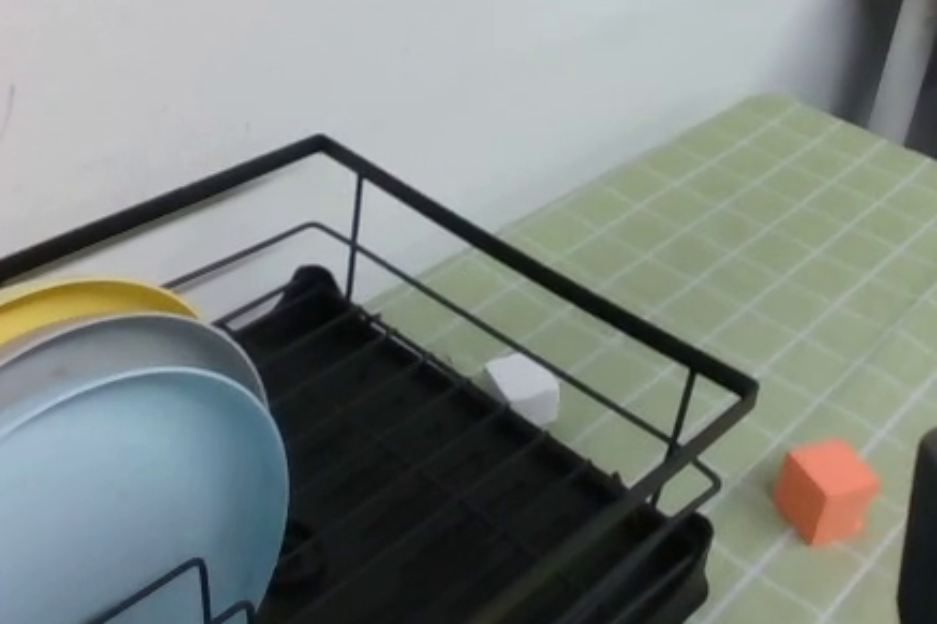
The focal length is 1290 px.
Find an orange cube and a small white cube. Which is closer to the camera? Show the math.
Orange cube: pixel (822, 489), depth ≈ 71.6 cm
Small white cube: pixel (513, 376), depth ≈ 80.4 cm
Compare the depths: 71.6 < 80.4
Closer to the camera: orange cube
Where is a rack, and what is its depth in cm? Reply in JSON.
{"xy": [466, 558], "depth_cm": 68.0}
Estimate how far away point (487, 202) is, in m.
0.979
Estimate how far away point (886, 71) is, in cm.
142.1
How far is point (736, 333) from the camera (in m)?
0.912
